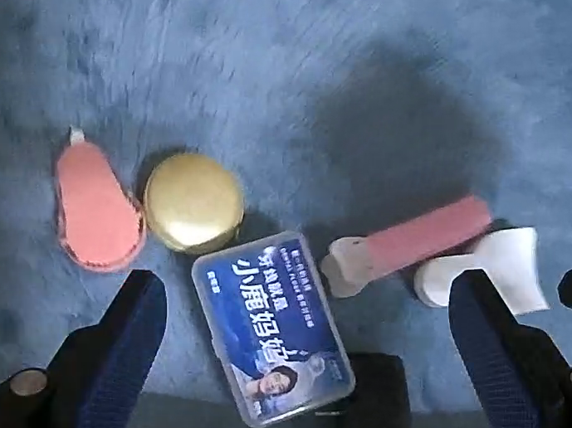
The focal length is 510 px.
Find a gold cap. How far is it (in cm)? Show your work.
Location: (193, 196)
Opposite edges: (144, 203), (243, 203)
Size in pixels = 243 - 144 = 99 px
True size ~ 5.0 cm
Depth = focal length * true size / size in pixels = 510 * 5.0 / 99 = 25.8 cm
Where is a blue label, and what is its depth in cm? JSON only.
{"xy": [271, 324], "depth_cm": 22.3}
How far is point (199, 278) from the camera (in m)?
0.225
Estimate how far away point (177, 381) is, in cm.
23.3
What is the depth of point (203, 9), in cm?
30.3
